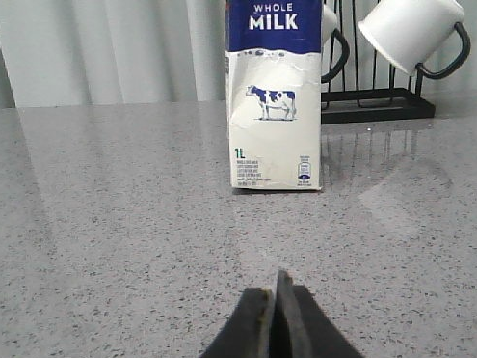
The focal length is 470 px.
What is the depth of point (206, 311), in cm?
25.3
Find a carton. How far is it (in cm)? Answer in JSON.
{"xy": [273, 38], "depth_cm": 34.7}
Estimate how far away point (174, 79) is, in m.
0.760
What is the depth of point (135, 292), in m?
0.272
